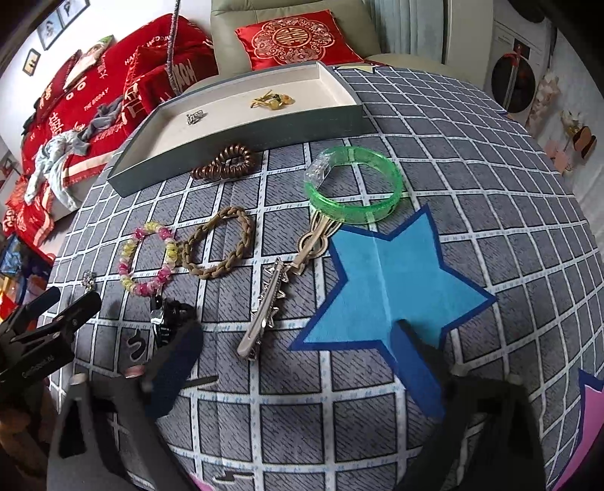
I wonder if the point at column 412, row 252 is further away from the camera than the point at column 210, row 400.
Yes.
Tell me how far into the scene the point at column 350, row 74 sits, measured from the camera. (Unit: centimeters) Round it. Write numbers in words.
Thirty-one centimetres.
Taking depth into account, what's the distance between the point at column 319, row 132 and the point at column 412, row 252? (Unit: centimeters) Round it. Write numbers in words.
Fourteen centimetres.
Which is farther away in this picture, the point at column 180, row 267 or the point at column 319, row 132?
The point at column 319, row 132.
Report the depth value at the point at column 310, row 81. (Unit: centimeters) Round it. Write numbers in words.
Thirty centimetres.
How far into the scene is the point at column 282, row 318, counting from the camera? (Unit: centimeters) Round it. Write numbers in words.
Thirteen centimetres.
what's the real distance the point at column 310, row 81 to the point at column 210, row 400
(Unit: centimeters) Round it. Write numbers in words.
Forty-two centimetres.
